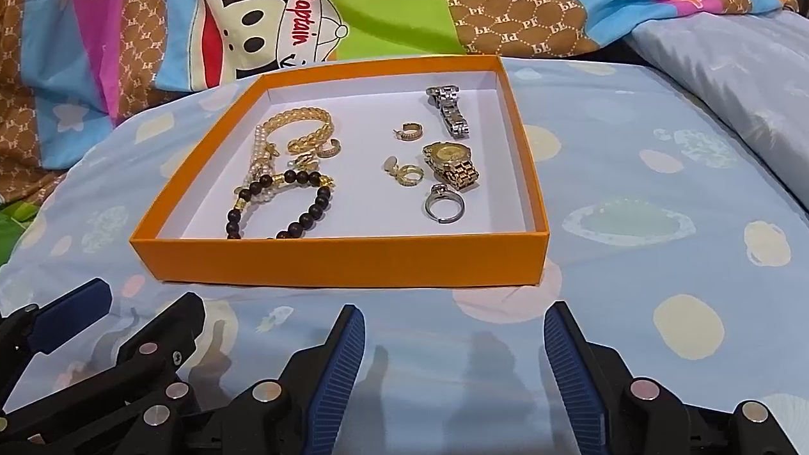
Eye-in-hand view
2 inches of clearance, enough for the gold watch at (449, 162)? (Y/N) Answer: Y.
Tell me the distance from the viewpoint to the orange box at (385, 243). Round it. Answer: 15 centimeters.
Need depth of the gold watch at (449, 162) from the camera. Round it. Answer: 22 centimeters.
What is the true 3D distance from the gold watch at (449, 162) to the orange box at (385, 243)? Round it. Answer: 8 centimeters.
